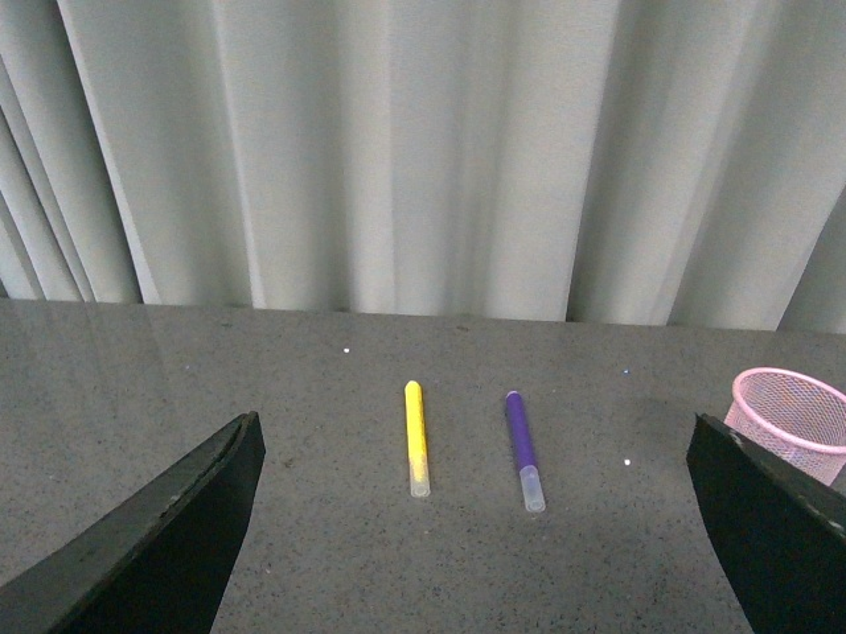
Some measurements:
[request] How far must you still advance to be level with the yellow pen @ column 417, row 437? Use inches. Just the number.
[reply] 10.9
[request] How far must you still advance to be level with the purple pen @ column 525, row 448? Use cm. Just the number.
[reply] 26.4
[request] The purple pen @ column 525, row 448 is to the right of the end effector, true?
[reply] yep
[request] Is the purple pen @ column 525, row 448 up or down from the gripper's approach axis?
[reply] down
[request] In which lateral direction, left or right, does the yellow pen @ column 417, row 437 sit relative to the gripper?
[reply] left
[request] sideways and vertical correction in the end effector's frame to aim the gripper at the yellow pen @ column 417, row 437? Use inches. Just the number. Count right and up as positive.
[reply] (-0.5, -9.8)
